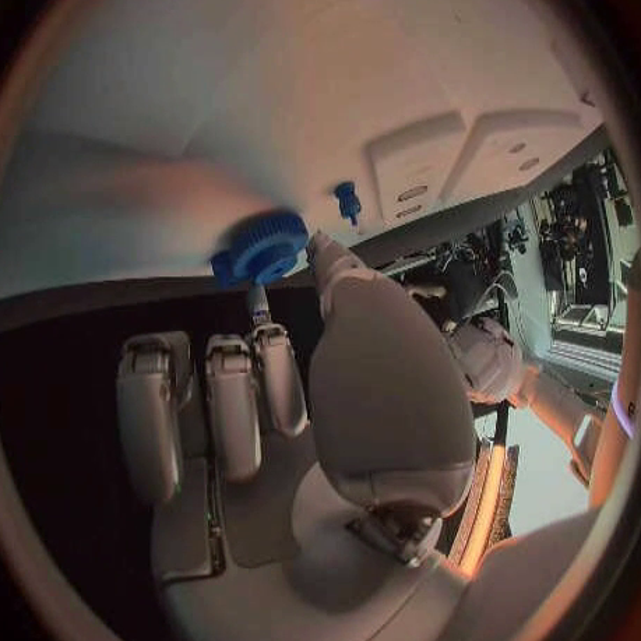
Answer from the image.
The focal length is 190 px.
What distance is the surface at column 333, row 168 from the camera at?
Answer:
Roughly 9cm.
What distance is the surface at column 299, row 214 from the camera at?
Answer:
Roughly 13cm.
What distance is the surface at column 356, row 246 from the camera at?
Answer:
Roughly 28cm.
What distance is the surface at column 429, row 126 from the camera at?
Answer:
Roughly 7cm.
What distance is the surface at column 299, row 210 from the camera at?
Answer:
Roughly 12cm.
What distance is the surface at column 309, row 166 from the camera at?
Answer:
Roughly 8cm.
